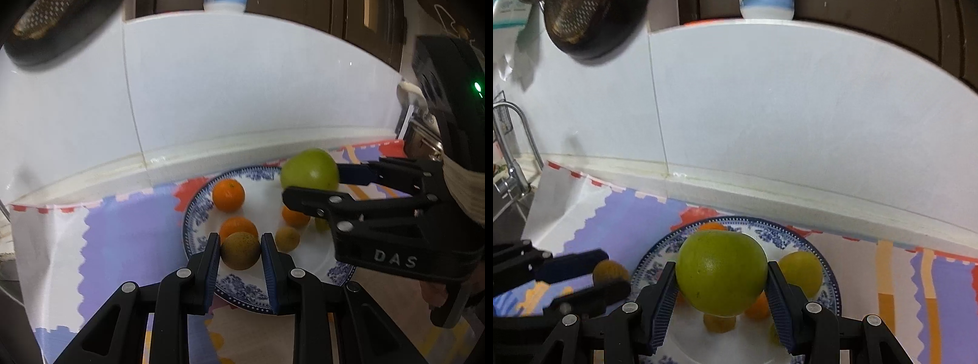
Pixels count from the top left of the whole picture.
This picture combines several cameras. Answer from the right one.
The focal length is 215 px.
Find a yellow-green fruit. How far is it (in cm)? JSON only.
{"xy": [800, 275], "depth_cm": 17.5}
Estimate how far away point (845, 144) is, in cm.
19.5
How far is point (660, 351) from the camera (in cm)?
15.5
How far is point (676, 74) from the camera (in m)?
0.208
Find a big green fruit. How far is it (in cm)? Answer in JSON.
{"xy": [720, 272], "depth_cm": 9.0}
